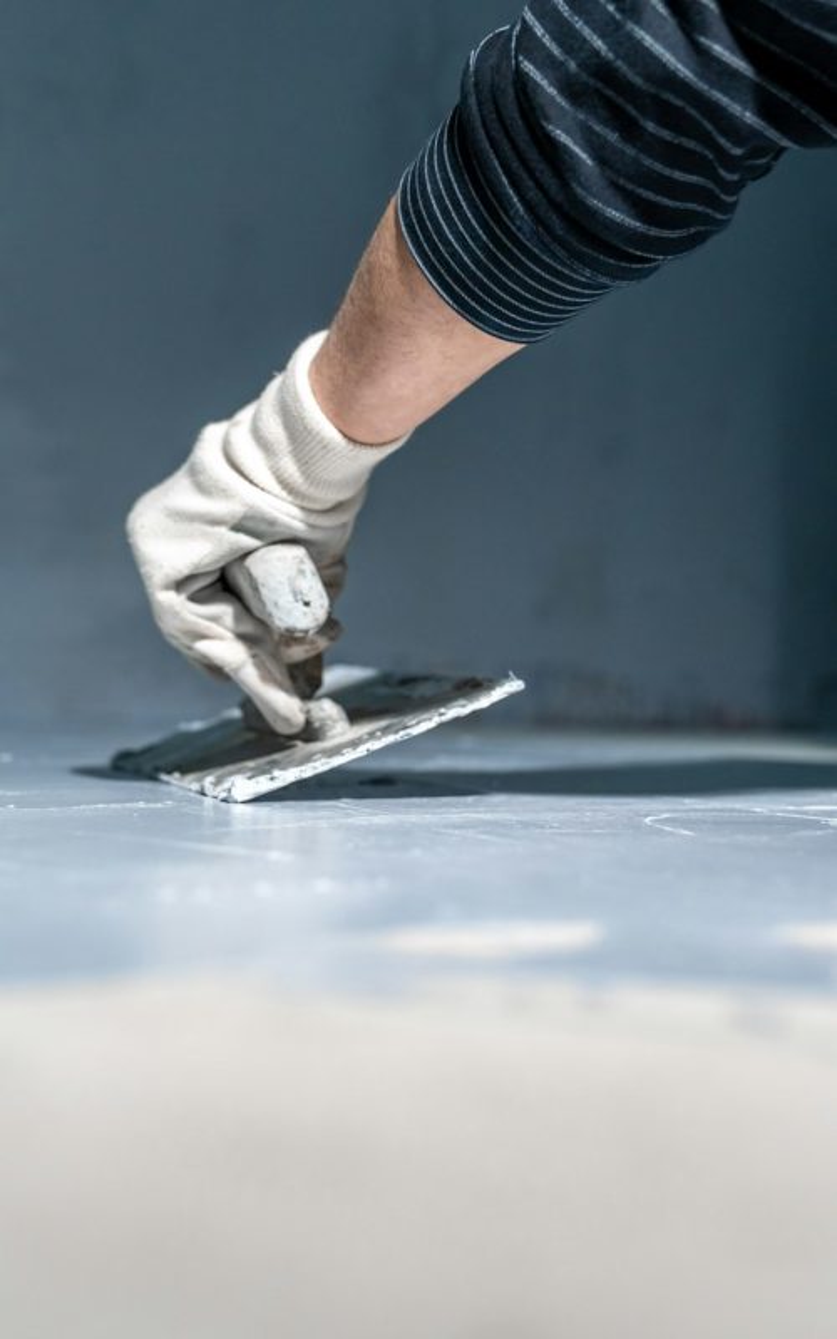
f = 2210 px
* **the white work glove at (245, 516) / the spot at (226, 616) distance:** 58 mm.
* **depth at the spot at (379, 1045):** 620 mm.
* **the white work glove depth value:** 1055 mm.
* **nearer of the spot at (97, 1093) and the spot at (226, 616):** The spot at (97, 1093).
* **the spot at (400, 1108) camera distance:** 607 mm.
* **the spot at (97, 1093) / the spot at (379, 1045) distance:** 79 mm.
